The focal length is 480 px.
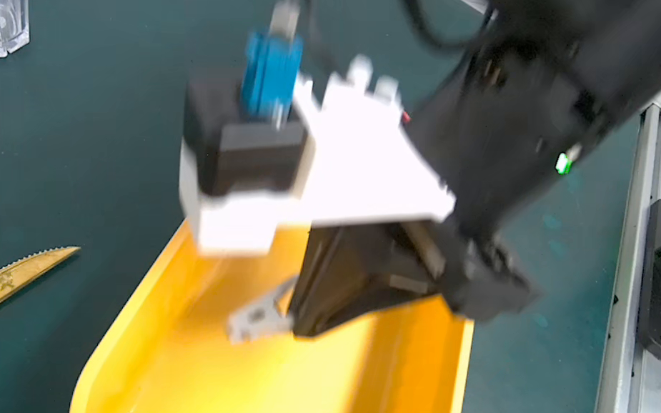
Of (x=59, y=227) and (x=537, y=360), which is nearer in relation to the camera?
(x=59, y=227)

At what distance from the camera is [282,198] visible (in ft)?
0.466

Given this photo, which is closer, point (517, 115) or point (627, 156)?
point (517, 115)

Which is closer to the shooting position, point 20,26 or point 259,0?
point 20,26

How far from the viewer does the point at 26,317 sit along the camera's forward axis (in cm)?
23.7

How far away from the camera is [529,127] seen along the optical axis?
0.566 feet

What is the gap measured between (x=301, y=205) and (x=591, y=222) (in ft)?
1.409

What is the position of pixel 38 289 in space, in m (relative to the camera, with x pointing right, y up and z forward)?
(-0.165, -0.043, 0.248)

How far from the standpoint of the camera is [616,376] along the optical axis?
37.7 cm

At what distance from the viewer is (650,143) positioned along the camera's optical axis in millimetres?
614

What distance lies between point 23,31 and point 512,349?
41.8 centimetres

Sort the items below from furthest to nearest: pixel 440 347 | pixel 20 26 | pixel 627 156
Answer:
pixel 627 156 > pixel 20 26 > pixel 440 347

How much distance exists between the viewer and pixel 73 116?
331 mm

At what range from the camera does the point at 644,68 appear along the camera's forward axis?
162mm

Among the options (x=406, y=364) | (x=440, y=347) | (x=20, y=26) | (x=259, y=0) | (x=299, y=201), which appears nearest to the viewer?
(x=299, y=201)

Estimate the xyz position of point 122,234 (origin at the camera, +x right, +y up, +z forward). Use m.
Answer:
(-0.132, -0.017, 0.289)

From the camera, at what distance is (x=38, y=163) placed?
296 mm

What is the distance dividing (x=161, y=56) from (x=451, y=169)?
30.6 centimetres

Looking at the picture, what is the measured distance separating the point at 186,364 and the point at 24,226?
0.412 feet

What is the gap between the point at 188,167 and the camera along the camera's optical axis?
0.139 meters

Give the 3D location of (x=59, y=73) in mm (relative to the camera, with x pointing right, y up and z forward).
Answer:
(-203, 92, 350)

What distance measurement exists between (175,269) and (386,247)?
0.365 ft

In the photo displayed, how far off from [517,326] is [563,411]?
6.2 cm
